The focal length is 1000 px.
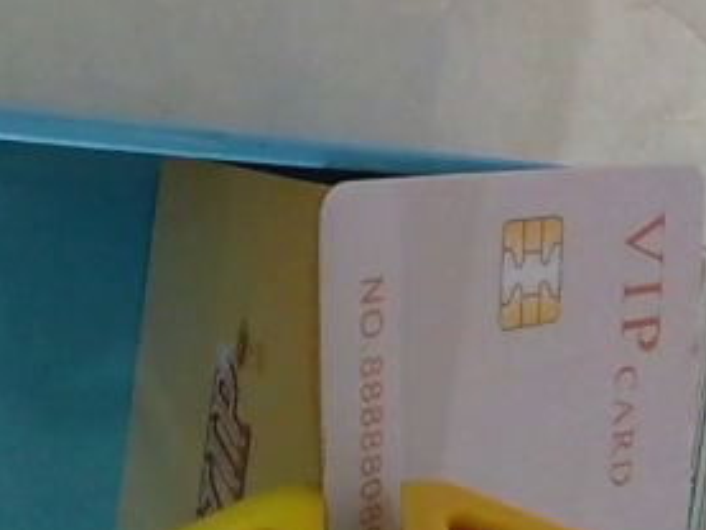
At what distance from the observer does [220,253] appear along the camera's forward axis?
0.12m

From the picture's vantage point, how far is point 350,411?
0.09 m

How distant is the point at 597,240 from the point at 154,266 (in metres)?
0.06

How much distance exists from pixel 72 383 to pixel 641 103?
4.51 inches

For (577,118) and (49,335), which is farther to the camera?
(577,118)

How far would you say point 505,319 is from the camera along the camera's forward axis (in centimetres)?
9.8

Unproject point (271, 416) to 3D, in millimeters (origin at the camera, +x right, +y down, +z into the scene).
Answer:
(-8, 15, 105)

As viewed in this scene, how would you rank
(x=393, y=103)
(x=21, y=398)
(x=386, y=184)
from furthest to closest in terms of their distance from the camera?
(x=393, y=103) > (x=21, y=398) > (x=386, y=184)

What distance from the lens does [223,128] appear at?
0.15 meters

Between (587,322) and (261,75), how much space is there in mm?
67

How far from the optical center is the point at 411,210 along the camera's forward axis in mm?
90

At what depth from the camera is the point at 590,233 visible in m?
0.10

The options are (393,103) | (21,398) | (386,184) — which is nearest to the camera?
(386,184)

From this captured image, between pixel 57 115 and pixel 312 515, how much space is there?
0.239 feet

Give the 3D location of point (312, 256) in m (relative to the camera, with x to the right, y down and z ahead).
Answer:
(-0.004, -0.001, 0.095)

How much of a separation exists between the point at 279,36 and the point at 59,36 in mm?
33

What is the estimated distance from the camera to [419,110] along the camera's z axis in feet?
0.54

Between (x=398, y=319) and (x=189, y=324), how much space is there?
4.3cm

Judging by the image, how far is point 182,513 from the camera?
12.6 centimetres

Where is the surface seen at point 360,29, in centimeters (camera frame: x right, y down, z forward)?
(0.1, -3.7, 15.5)

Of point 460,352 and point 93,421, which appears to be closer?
point 460,352

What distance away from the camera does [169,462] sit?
0.426 ft
